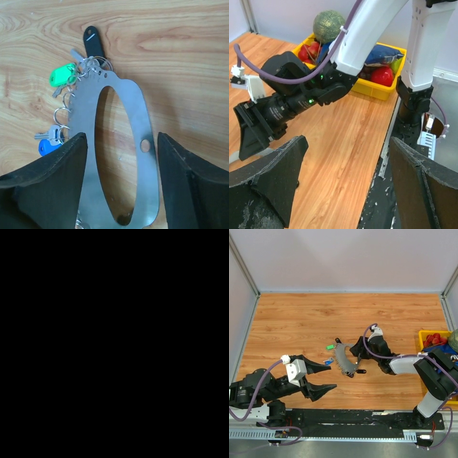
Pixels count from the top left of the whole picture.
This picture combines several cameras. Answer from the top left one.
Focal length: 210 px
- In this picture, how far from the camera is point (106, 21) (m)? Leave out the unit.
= 0.212
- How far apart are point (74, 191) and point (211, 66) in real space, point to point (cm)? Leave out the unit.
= 12.5
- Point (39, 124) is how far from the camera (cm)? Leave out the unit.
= 27.4
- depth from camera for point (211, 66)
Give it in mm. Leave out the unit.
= 149
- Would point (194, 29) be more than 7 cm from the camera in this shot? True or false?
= True.
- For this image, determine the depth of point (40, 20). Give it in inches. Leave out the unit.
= 11.2
